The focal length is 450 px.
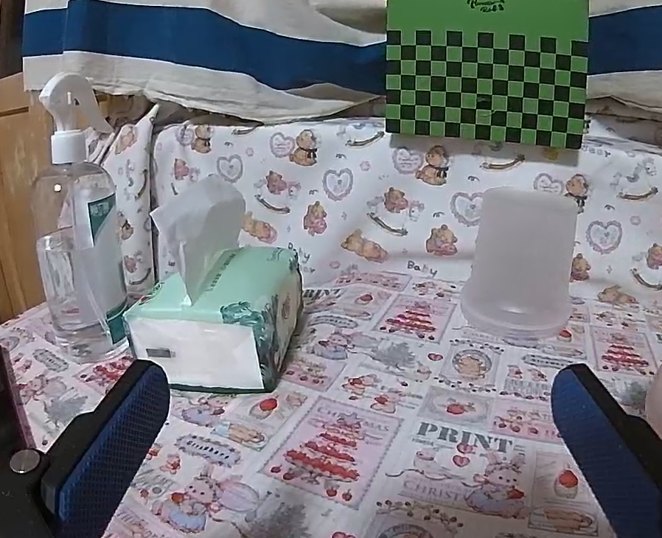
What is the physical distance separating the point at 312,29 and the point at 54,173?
0.298m

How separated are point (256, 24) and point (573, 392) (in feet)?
1.517

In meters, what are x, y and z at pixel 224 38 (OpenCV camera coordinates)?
(-0.116, -0.240, 0.426)

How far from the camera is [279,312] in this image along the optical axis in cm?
31.0

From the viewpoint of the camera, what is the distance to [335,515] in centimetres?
18.9

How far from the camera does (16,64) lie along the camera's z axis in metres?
0.880

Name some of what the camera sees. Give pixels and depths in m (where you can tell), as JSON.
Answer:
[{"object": "tissue box", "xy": [220, 324], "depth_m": 0.266}, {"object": "green checkerboard card", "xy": [489, 74], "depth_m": 0.335}, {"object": "clear spray bottle", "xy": [76, 228]}, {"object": "frosted plastic cup", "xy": [518, 265], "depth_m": 0.337}]

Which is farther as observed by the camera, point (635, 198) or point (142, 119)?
point (142, 119)

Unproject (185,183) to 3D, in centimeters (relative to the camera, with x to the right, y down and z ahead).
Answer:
(-17.0, -9.7, 50.2)

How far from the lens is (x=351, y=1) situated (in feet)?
1.360

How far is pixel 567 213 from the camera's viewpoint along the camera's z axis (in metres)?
0.338

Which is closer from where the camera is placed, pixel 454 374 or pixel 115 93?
pixel 454 374

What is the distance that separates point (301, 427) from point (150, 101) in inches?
16.63

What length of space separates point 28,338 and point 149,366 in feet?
1.055

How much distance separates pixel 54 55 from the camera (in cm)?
47.3

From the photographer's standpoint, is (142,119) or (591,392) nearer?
(591,392)

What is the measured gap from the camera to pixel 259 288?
0.299 m

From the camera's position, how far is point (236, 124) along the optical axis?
0.473 m
